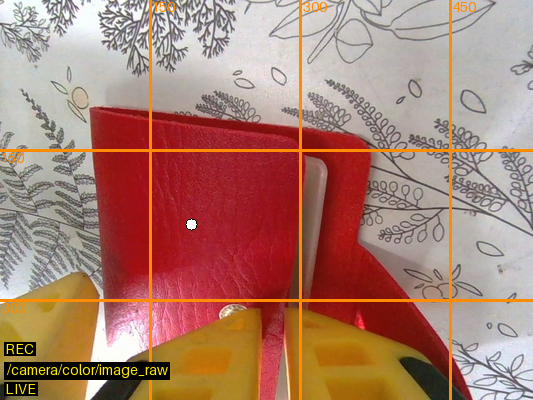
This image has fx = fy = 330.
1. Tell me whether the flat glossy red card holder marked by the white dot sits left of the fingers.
Yes
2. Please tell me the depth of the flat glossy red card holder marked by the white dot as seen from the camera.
3.6 inches
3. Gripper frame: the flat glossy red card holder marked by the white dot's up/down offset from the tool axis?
1.1 inches up
